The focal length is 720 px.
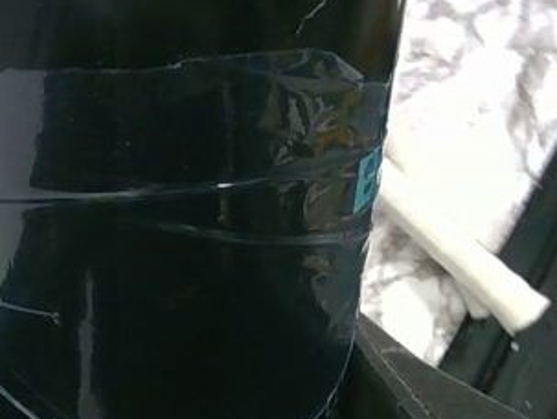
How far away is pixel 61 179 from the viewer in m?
0.081

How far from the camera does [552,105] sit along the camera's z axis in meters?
0.576

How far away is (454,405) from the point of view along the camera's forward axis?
9.7cm

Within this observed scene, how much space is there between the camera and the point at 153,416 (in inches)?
3.71

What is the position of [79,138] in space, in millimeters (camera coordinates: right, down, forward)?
(-22, -8, 78)

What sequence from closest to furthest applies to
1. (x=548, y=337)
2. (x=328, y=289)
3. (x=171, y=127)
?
(x=171, y=127) < (x=328, y=289) < (x=548, y=337)

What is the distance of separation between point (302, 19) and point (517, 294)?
15.51 inches

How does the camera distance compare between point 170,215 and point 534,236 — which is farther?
point 534,236

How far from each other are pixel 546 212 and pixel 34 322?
1.625 feet

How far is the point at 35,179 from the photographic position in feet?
0.268

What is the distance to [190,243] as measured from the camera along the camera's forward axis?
0.278ft

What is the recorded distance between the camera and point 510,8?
23.94 inches

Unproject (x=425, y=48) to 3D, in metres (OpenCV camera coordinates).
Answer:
(0.110, -0.122, 0.567)

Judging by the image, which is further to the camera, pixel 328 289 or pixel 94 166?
pixel 328 289

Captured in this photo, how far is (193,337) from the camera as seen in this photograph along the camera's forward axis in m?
0.091

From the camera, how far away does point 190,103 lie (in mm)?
77

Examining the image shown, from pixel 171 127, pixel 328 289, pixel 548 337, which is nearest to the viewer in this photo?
pixel 171 127

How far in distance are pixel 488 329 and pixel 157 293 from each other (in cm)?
42.9

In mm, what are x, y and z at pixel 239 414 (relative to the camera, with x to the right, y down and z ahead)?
(-5, 28, 99)

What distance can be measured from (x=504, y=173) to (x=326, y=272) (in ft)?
1.529

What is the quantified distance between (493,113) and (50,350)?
51.1cm
